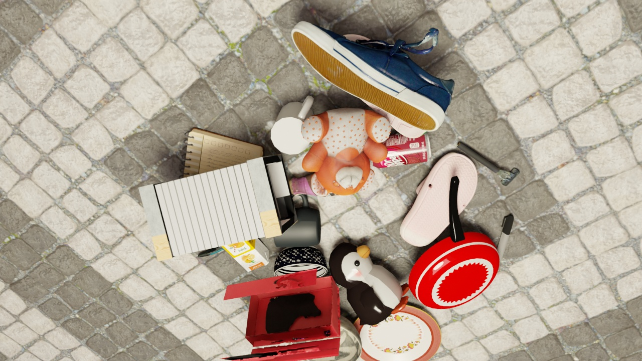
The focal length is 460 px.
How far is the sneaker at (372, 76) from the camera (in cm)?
77.3
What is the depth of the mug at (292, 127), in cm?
88.4
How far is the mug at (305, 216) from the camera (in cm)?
100.5
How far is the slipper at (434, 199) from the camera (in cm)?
96.2
